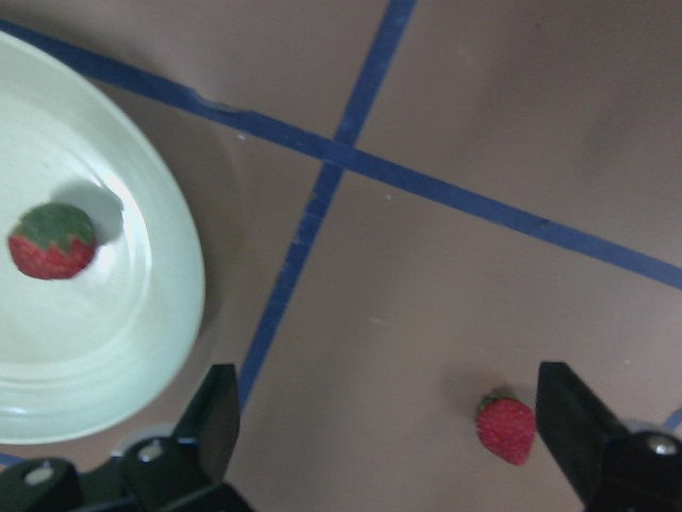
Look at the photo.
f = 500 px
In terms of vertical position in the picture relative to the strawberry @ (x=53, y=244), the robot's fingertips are further down.
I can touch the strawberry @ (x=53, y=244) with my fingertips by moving 5in to the left, 1in up and 2in forward.
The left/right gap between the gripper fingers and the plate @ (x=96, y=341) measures 5in to the left.
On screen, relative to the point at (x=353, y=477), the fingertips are higher.
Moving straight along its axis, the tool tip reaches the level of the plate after 3in.
